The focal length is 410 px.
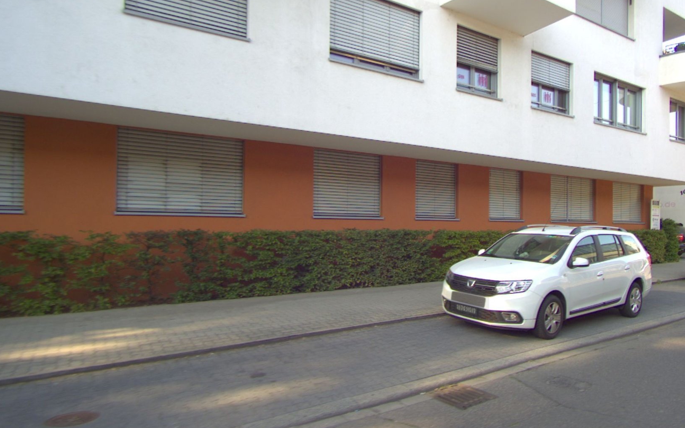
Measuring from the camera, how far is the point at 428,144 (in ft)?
30.8

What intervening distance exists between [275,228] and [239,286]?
1.40 m

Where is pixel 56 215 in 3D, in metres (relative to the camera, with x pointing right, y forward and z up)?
(-4.90, 7.42, -0.02)

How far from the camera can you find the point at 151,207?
819cm

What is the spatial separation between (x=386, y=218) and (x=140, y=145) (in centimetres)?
572

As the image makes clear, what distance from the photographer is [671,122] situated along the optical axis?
15.8 meters

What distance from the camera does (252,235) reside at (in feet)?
27.9

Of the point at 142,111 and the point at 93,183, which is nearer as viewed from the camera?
the point at 142,111

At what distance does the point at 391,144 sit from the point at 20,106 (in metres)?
6.66

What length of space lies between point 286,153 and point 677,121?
640 inches

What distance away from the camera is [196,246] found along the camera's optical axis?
8.42 meters

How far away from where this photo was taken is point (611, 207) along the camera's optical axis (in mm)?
15877

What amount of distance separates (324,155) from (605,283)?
6.33 metres

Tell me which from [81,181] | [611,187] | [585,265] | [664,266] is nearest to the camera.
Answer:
[585,265]

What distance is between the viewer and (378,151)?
1023 cm

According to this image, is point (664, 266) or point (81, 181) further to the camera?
point (664, 266)

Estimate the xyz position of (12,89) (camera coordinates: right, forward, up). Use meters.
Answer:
(-4.47, 5.92, 1.63)

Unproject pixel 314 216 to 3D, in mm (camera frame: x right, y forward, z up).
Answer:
(-635, 9649, -63)

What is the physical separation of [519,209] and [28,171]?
40.7ft

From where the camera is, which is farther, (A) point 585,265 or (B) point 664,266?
(B) point 664,266

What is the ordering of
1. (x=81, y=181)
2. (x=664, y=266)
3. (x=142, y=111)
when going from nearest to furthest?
(x=142, y=111), (x=81, y=181), (x=664, y=266)

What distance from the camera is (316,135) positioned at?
27.9ft

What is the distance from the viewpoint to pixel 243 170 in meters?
8.93
